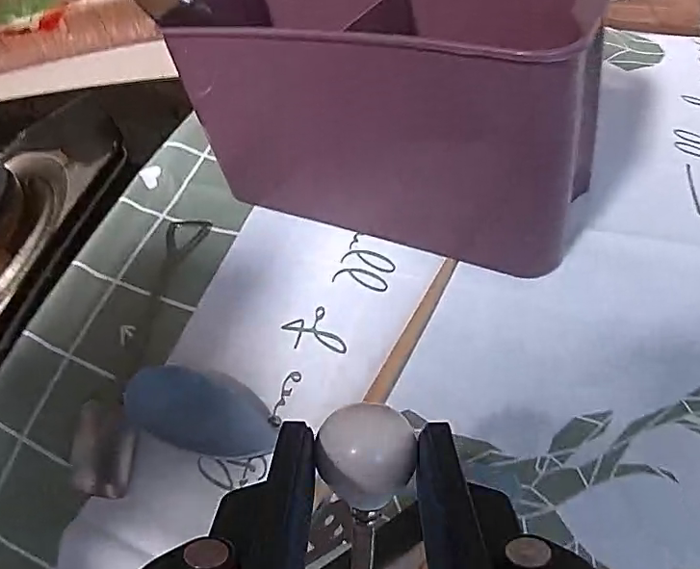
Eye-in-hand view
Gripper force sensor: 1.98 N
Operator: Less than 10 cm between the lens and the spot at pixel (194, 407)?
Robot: no
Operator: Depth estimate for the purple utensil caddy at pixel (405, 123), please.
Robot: Around 21.2 cm.
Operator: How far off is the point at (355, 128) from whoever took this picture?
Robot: Close to 22.7 cm.
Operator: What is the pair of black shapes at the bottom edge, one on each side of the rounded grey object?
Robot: They are the jaws of the gripper.
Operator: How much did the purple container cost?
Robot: Can't tell from the photo
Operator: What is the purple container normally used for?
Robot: Holding and sorting small items
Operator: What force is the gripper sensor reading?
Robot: The gripper force sensor reads 1.98 N.
